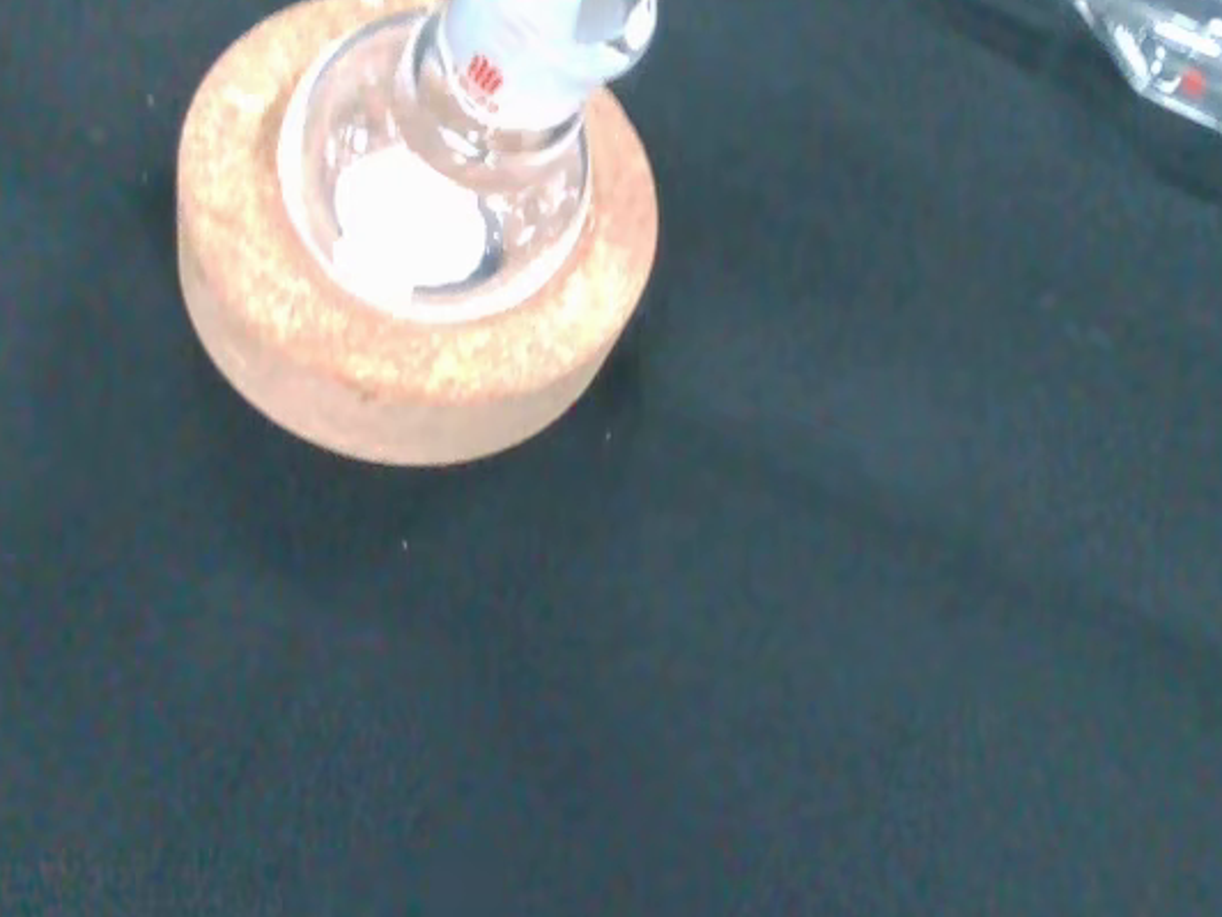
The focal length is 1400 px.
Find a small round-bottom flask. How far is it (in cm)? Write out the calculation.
Pixel: (435, 164)
Edge pixels: (328, 53), (586, 148)
Size in pixels = sqrt((586 - 328)^2 + (148 - 53)^2) = 275 px
Real size ≈ 4.4 cm
Depth = focal length * real size / size in pixels = 1400 * 4.4 / 275 = 22.4 cm
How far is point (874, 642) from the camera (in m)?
0.263
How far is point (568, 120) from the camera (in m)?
0.216
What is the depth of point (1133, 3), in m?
0.342
